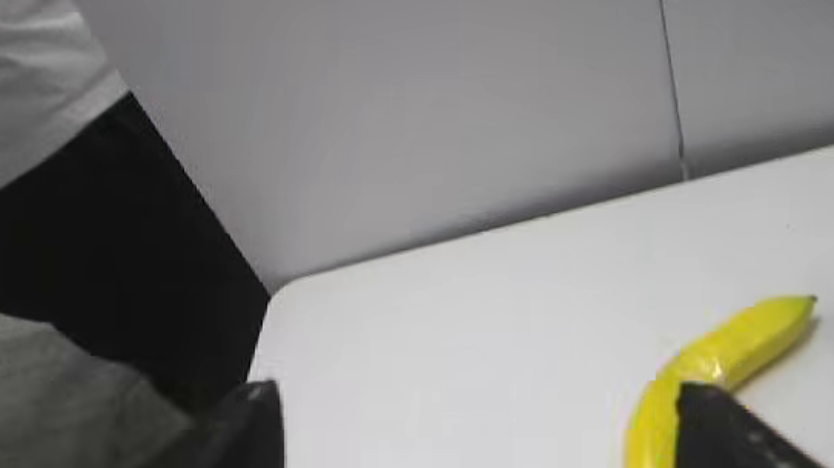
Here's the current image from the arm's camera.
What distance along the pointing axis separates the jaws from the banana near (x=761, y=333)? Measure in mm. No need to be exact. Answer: Around 291 millimetres
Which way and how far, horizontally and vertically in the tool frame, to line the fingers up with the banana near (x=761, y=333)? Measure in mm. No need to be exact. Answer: 168 millimetres to the right, 133 millimetres down
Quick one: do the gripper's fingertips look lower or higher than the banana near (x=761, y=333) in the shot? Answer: Lower
